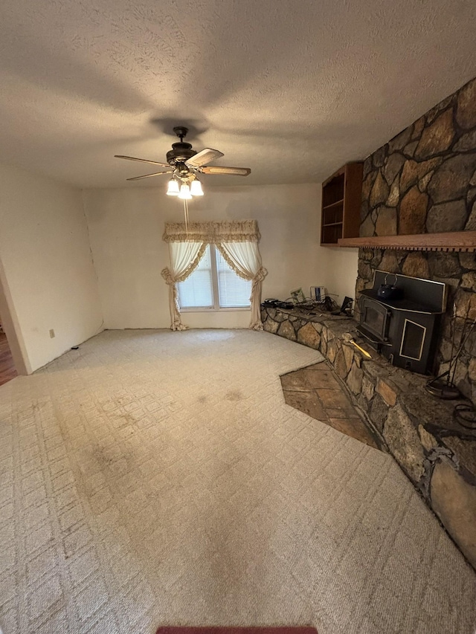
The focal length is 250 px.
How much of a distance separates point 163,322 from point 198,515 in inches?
145

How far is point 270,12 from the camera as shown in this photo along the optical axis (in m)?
1.01

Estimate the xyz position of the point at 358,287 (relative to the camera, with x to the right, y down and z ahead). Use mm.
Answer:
(1668, -413, 3408)

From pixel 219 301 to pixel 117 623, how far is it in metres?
3.90

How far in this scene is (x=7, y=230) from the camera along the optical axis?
287cm

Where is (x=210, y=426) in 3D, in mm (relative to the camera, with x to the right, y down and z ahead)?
(-244, 983, 2207)

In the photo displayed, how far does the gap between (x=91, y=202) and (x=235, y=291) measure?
9.49 feet

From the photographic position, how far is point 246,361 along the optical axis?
3.39 m

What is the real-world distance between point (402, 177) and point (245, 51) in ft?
5.92

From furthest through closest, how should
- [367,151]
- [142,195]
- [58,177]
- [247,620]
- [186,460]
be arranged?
[142,195], [58,177], [367,151], [186,460], [247,620]

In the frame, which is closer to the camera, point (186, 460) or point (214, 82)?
point (214, 82)

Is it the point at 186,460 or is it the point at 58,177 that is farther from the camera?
the point at 58,177

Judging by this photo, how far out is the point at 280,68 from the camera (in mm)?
1342

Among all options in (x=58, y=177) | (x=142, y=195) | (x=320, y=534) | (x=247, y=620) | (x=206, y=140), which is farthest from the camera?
(x=142, y=195)

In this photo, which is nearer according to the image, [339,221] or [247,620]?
[247,620]

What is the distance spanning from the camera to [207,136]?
218 cm

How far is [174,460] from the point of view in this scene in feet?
6.12

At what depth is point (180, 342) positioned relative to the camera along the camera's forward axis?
4.12m

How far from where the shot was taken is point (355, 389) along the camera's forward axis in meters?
2.50

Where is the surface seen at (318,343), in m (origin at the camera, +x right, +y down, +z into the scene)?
(1.21, 0.39, 3.68)

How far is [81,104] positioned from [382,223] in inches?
111

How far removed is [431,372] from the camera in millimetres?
2012

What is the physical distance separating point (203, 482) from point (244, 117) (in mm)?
2671
